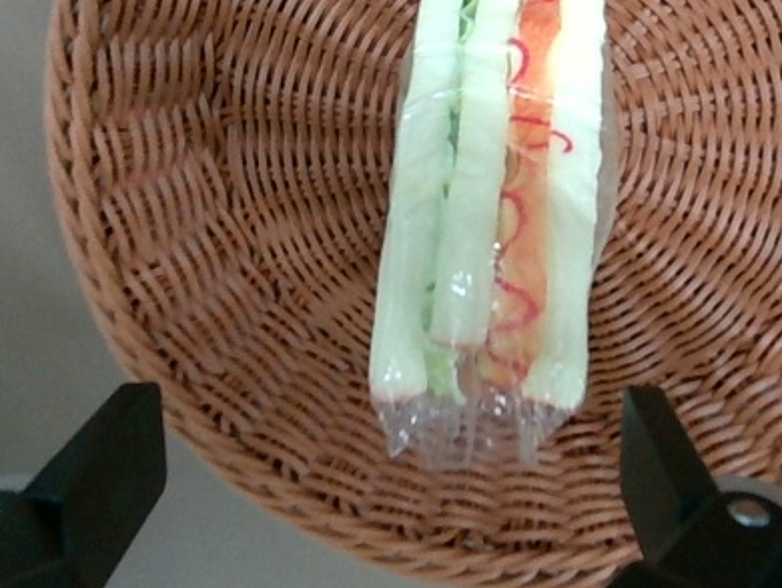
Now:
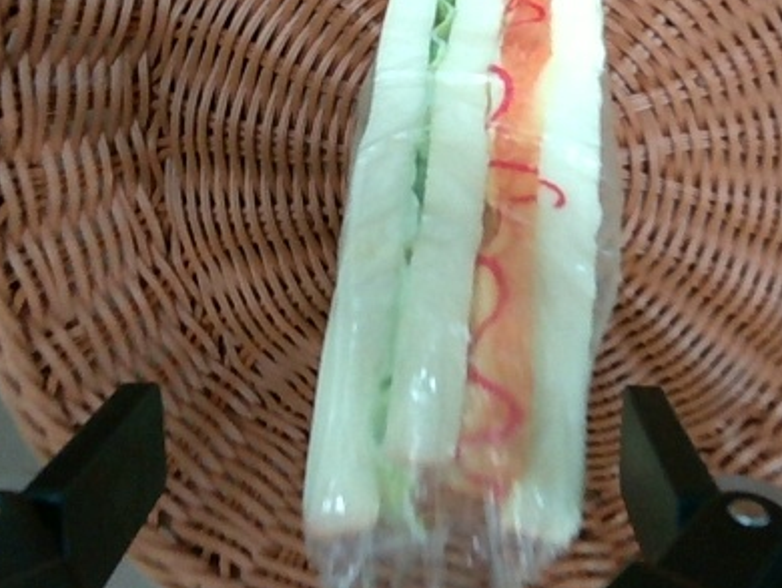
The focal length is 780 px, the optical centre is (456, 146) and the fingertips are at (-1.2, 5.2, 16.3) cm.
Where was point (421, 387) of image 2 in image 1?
[460, 283]
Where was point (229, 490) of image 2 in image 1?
[287, 409]
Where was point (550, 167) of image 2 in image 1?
[560, 120]
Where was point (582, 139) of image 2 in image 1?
[587, 98]
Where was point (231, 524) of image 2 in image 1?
[290, 436]
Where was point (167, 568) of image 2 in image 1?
[237, 469]
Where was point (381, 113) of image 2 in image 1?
[421, 78]
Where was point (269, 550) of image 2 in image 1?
[322, 459]
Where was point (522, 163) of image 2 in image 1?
[537, 117]
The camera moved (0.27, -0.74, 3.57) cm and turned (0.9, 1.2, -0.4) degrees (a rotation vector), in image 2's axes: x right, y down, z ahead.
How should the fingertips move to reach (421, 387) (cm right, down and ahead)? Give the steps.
Match in image 1: (460, 283)
Lens distortion: small
Without the rotation = (460, 283) rotated by (-0.9, -1.2, 0.4) degrees = (443, 296)
Shift in y = 296 − 387 = -91 px
Pixels from centre = 296 − 146 = 150 px
Depth = (focal length × move down − pixels from centre × move ahead) / shift = (780 × (-0.74) − 150 × 3.57) / (-91) = (-577.2 − 535.5) / (-91) = -1112.7 / (-91) = 12.2 cm
Right of the camera = (x − centre x) × depth / focal length = (421 − 456) × 12.2 / 780 = -0.5 cm
Down from the camera = (y − centre y) × depth / focal length = (387 − 146) × 12.2 / 780 = 3.8 cm
Offset = (right, down, depth) − fingertips = (-0.5, 3.8, 12.2) − (-1.2, 5.2, 16.3) = (0.7, -1.4, -4.1) cm
Between the fingers? no
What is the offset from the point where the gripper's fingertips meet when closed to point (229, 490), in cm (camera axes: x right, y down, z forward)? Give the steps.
Match in image 1: (287, 409)
Lens distortion: small
Without the rotation = (287, 409) rotated by (-0.9, -1.2, 0.4) degrees = (267, 423)
Shift in y = 423 − 490 = -67 px
Pixels from centre = 423 − 146 = 277 px
Depth = (focal length × move down − pixels from centre × move ahead) / shift = (780 × (-0.74) − 277 × 3.57) / (-67) = (-577.2 − 988.89) / (-67) = -1566.09 / (-67) = 23.4 cm
Right of the camera = (x − centre x) × depth / focal length = (229 − 456) × 23.4 / 780 = -6.8 cm
Down from the camera = (y − centre y) × depth / focal length = (490 − 146) × 23.4 / 780 = 10.3 cm
Offset = (right, down, depth) − fingertips = (-6.8, 10.3, 23.4) − (-1.2, 5.2, 16.3) = (-5.6, 5.1, 7.1) cm
Between the fingers? no
